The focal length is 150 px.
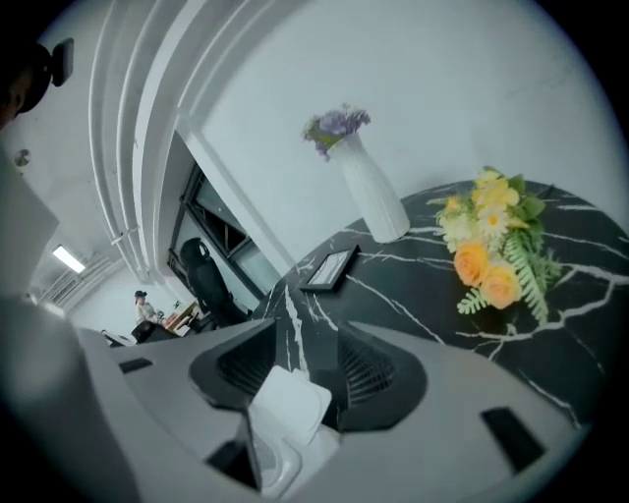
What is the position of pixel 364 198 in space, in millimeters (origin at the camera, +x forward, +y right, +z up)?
(294, 121, 110)

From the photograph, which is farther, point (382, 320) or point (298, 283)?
point (298, 283)

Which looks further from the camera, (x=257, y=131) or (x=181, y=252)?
(x=181, y=252)

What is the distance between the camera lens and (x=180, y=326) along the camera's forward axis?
1.481 meters

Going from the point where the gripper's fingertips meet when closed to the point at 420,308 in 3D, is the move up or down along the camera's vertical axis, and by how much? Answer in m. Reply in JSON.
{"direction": "down", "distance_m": 0.020}

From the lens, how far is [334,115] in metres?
0.216

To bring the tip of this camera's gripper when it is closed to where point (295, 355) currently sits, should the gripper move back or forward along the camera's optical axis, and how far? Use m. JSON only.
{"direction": "forward", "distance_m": 0.103}

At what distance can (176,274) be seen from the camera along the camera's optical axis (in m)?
2.881

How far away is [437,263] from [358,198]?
8.10 inches

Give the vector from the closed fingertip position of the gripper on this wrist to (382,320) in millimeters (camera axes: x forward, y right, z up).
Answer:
(68, 108, -41)

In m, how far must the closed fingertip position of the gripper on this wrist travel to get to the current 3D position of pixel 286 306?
0.270

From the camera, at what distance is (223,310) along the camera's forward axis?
89.1 cm

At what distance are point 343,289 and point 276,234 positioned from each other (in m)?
0.586

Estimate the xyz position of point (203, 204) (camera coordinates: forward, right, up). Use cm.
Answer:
(142.5, -116.4, 51.4)

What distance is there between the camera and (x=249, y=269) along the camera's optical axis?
63.03 inches

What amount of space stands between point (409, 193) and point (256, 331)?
0.609 metres

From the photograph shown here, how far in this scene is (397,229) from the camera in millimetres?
289

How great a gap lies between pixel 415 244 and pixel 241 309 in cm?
114.4

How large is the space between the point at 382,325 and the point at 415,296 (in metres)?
0.060

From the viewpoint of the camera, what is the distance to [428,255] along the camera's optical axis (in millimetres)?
203

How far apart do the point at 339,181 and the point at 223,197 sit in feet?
2.045

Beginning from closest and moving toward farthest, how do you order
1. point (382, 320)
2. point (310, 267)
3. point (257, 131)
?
point (382, 320) < point (310, 267) < point (257, 131)

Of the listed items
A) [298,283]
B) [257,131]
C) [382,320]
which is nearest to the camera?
[382,320]

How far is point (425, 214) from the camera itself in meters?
0.291

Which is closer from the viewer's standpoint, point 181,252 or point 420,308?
point 420,308

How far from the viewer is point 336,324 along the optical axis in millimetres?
218

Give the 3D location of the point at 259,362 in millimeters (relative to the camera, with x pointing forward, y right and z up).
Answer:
(72, -28, -65)
